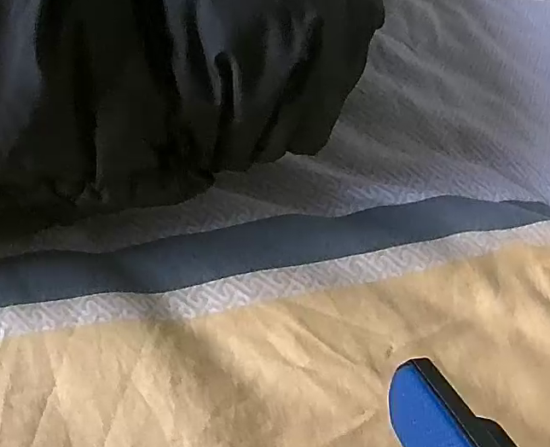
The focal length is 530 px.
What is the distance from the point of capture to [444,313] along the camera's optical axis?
204mm

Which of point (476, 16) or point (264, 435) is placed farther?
point (476, 16)

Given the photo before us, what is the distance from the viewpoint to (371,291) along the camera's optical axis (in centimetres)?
20.5

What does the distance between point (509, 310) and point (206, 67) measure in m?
0.158

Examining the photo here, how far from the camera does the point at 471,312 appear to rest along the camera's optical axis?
206mm

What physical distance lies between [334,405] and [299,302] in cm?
4.2

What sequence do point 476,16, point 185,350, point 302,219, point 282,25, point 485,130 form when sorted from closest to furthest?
point 282,25 < point 185,350 < point 302,219 < point 485,130 < point 476,16

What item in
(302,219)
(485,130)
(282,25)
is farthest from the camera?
(485,130)

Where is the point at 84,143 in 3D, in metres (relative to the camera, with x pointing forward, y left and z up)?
(0.151, 0.057, 0.024)

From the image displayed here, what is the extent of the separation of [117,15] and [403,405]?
13.2cm

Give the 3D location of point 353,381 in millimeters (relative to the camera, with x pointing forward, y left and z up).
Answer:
(187, -30, -58)

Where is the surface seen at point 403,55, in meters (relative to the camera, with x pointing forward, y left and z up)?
(0.271, -0.073, 0.090)

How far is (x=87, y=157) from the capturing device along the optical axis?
154 millimetres

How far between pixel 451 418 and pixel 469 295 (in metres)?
0.127

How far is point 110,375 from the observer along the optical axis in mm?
176

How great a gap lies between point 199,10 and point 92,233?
10.1cm

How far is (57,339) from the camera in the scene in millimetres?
179

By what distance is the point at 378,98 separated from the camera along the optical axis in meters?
0.253

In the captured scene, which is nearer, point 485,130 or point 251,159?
point 251,159

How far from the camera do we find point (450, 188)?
23.4 centimetres

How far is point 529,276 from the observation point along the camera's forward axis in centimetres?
21.8

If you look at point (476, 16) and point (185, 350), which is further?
point (476, 16)

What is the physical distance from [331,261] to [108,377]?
0.096 meters
